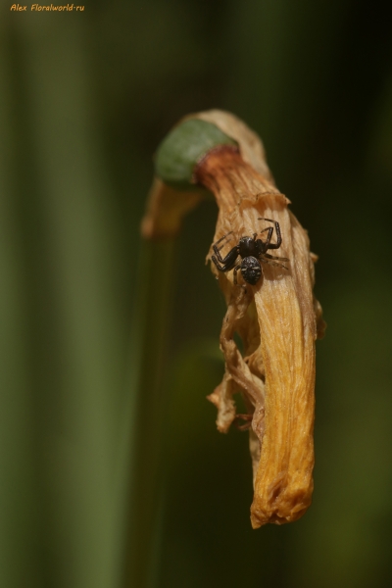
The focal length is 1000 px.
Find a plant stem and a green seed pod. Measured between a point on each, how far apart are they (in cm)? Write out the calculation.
Plant stem: pixel (149, 406), depth: about 14.9 cm
Green seed pod: pixel (187, 151), depth: about 12.9 cm
Offset across the image: about 3.6 cm
Depth offset = 14.9 - 12.9 = 2.0 cm
Straight-line distance = sqrt(offset across the image^2 + depth offset^2) = sqrt(3.6^2 + 2.0^2) = 4.1 cm
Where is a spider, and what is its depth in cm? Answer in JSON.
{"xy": [250, 254], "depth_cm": 10.7}
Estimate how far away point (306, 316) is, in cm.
10.4
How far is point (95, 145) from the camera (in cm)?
18.4
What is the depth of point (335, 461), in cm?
19.5
